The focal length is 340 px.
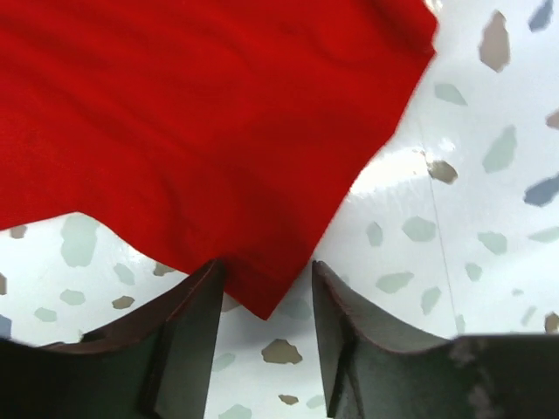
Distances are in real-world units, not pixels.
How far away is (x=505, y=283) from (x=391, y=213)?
6.7 centimetres

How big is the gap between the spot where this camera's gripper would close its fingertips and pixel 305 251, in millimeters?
19

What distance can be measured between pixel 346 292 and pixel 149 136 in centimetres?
9.6

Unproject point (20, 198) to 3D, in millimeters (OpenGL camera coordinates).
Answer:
(-109, 6, -139)

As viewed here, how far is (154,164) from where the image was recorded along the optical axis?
0.138m

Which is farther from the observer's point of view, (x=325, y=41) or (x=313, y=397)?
(x=313, y=397)

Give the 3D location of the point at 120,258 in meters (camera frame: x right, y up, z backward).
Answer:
(-0.073, -0.021, -0.150)

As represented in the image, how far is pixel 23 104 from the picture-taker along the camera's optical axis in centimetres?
12.9

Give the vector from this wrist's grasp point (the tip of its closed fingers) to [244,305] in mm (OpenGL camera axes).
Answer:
(-11, -18, -7)

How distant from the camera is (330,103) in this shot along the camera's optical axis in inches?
5.25

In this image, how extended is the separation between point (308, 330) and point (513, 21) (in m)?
0.154

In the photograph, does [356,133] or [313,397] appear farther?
[313,397]

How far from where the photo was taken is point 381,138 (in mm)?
137

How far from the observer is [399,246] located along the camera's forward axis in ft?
0.500

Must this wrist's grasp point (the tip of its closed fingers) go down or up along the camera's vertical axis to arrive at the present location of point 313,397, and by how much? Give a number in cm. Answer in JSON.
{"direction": "down", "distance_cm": 7.1}

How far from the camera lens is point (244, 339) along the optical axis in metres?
0.163

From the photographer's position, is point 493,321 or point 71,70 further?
point 493,321

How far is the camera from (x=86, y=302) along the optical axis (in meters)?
0.155

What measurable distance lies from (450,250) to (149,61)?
149 millimetres

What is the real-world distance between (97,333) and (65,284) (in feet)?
0.319

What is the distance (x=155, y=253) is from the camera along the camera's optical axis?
0.148 meters

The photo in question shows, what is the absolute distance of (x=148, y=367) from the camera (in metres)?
0.067

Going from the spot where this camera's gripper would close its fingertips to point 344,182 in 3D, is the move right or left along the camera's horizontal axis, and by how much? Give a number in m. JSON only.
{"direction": "right", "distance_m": 0.033}

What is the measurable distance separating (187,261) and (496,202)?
139mm

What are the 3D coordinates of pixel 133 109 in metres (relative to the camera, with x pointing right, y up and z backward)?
(-0.059, 0.040, -0.132)
